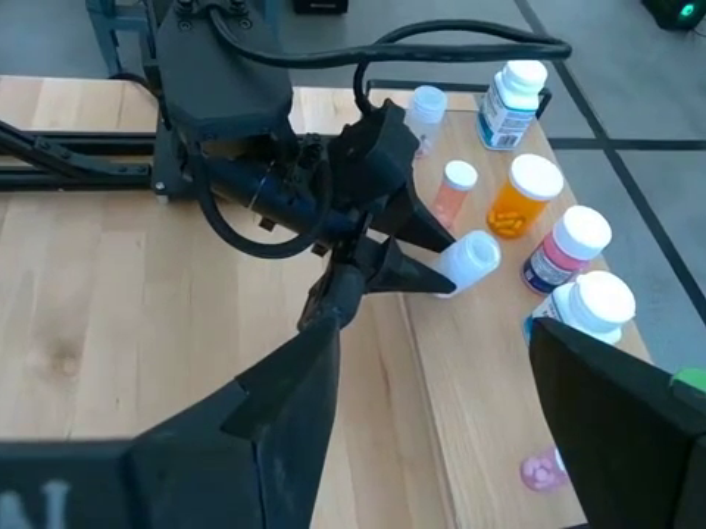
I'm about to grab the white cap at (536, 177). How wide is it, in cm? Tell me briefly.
Around 4.4 centimetres, I'd say.
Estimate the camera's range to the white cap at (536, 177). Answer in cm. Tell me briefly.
Somewhere near 38.3 centimetres.
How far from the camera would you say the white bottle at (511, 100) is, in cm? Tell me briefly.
About 43.7 centimetres.
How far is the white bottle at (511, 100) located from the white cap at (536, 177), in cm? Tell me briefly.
Looks like 9.7 centimetres.
